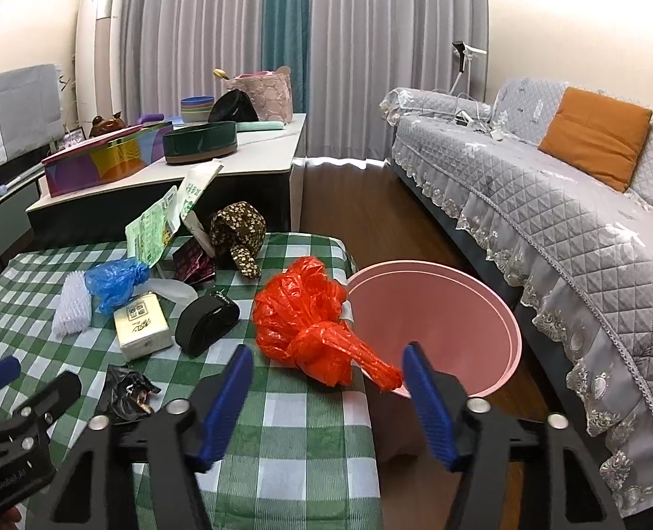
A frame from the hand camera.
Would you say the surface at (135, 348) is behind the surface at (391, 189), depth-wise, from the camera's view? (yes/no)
No

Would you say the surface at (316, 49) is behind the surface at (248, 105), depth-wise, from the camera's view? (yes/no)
Yes

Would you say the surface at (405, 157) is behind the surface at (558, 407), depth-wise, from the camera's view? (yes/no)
Yes

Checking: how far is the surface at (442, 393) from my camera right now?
Approximately 8.0 cm.

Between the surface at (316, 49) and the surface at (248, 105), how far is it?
Roughly 142.2 cm in a straight line.

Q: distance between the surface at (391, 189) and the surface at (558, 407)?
~138.7 cm

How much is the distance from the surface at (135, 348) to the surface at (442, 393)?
It comes to 25.7 cm.

